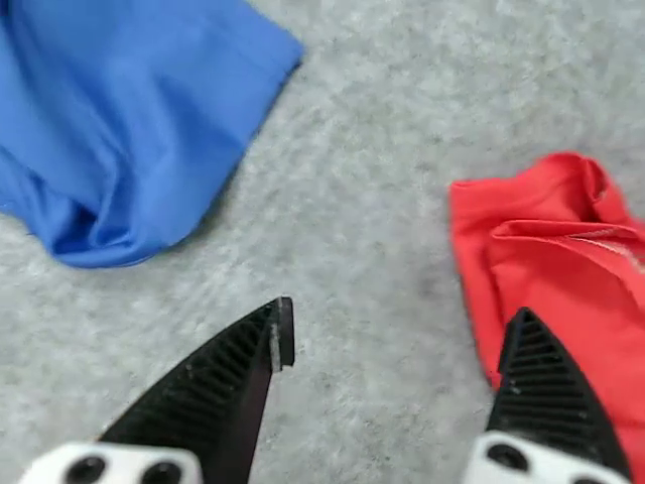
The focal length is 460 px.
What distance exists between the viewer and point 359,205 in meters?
0.22

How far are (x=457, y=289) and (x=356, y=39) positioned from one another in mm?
126

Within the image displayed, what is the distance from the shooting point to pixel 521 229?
0.21m

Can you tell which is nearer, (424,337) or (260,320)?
(260,320)

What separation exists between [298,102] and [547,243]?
13.0 centimetres

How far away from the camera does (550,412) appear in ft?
0.28

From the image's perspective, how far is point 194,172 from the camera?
19.8cm

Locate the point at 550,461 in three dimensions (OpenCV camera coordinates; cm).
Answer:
(3.8, 3.6, 7.2)

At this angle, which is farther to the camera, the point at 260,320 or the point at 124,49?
the point at 124,49

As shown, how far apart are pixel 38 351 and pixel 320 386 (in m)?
0.14

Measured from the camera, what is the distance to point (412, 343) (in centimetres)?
22.5

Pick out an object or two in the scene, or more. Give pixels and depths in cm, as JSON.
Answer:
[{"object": "blue shirt", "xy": [131, 120], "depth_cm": 19.9}]

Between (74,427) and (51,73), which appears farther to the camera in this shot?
(74,427)

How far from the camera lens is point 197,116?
7.99 inches

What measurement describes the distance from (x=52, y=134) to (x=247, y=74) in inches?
3.31

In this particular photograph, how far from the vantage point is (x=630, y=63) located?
21.6 cm

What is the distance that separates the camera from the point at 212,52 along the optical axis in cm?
20.1

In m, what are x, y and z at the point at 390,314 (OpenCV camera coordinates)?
(0.039, 0.038, 0.223)
